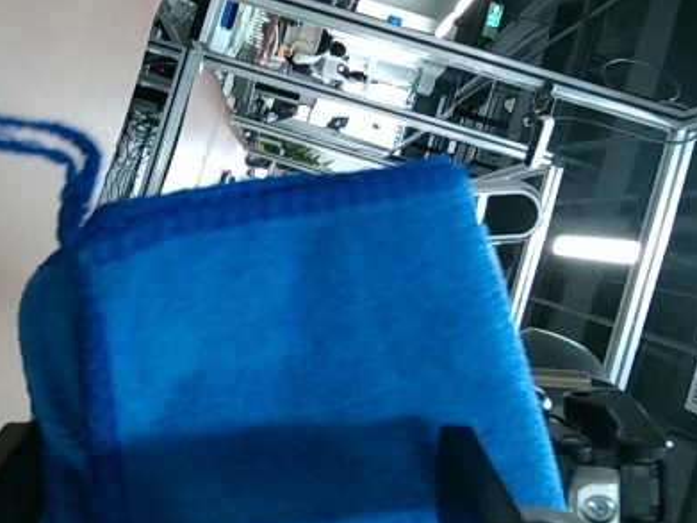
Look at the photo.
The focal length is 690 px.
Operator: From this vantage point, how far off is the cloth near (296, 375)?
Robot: around 153 millimetres
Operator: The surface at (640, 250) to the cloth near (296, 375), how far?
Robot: around 1440 millimetres
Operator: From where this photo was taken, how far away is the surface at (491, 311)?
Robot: around 160 millimetres
